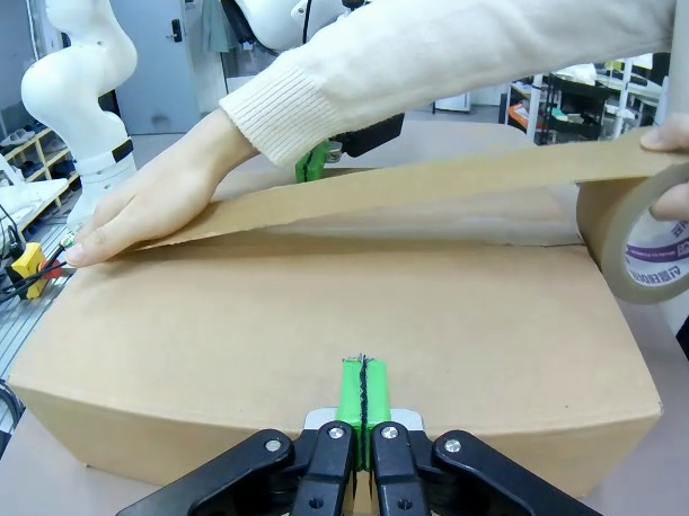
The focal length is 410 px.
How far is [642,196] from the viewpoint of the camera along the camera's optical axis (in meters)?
0.177

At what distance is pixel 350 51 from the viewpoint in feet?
0.733

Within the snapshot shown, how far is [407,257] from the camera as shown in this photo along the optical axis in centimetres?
23.6

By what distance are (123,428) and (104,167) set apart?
1.904 feet

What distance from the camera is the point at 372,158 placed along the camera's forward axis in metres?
0.621

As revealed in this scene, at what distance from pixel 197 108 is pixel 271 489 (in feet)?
12.945

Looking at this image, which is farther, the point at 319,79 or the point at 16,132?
the point at 16,132

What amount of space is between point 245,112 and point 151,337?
5.60 inches

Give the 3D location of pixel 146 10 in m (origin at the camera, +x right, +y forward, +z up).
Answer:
(-1.791, 2.923, 2.264)

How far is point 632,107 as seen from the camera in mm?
2411

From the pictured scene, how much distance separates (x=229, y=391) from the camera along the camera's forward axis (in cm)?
16.7

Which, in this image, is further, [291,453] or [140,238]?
[140,238]

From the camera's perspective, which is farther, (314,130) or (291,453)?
(314,130)

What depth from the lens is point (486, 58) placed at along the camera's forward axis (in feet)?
0.752

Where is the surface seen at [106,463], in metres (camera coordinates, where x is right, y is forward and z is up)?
(-0.156, 0.212, -0.134)

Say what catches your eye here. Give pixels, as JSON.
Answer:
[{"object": "tape roll", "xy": [641, 231]}]

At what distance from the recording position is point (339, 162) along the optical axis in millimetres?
611

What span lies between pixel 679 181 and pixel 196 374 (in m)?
0.271
